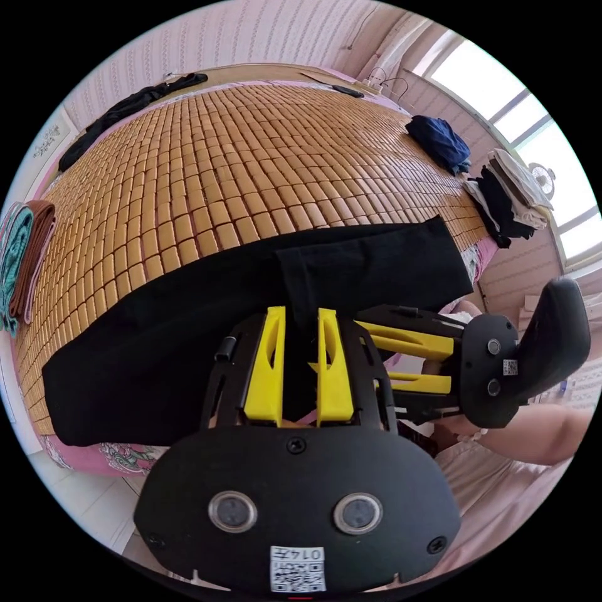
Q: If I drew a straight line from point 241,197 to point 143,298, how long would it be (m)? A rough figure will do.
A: 0.20
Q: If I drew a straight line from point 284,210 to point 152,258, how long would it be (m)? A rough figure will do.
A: 0.20
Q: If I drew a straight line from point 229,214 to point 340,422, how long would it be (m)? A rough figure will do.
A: 0.27
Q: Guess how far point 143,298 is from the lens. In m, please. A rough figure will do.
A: 0.16
